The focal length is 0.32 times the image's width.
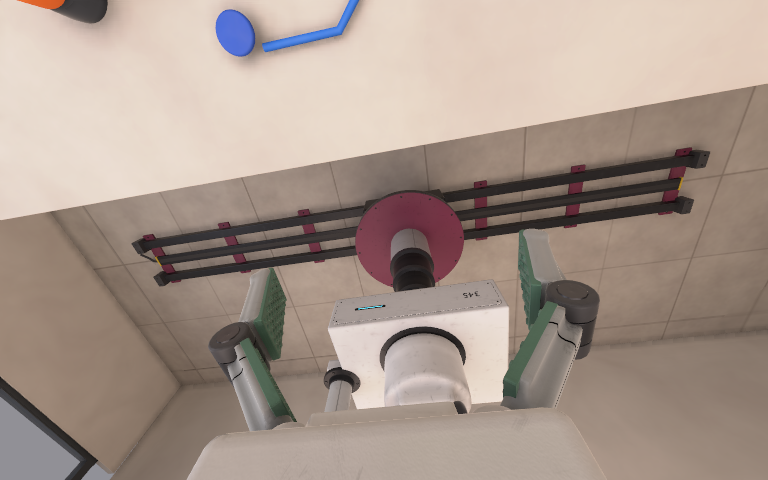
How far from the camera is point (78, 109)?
47.0 cm

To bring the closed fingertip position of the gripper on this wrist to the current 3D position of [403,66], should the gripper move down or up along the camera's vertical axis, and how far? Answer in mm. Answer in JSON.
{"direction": "up", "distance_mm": 291}

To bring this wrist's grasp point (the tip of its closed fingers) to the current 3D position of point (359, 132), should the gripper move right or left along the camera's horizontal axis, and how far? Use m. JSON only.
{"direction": "left", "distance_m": 0.049}

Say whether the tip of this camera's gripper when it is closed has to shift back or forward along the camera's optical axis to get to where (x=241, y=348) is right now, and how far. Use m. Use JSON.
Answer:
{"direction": "back", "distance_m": 0.055}

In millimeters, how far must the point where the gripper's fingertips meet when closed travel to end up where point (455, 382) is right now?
417

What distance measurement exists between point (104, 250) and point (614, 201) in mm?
2749

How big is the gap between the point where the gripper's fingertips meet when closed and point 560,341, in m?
0.09

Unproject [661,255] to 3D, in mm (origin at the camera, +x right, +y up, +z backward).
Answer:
(1491, -83, -1447)

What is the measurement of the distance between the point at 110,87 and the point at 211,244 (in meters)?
1.19

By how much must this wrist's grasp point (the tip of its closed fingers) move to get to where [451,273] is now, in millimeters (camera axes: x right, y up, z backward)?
(379, -175, -1378)

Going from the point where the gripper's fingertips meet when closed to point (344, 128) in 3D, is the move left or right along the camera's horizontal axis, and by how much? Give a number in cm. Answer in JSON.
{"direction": "left", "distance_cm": 7.5}

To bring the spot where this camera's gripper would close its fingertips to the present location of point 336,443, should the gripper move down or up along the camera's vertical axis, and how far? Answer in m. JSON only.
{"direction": "down", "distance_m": 0.024}

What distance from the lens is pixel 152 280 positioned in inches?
63.79

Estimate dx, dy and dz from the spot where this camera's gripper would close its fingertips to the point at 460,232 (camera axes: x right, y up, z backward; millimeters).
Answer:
(318, 47, -982)

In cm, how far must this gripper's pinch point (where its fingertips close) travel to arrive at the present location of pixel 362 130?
37.8

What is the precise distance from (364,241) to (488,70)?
2.731ft

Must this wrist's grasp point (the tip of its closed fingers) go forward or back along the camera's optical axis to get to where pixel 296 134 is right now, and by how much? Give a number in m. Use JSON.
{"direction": "forward", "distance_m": 0.320}

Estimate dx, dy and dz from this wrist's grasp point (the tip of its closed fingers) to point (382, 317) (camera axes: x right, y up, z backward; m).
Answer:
(-0.009, -0.149, -0.416)

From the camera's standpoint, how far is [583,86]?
0.43m

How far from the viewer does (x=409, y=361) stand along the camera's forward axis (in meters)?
0.51
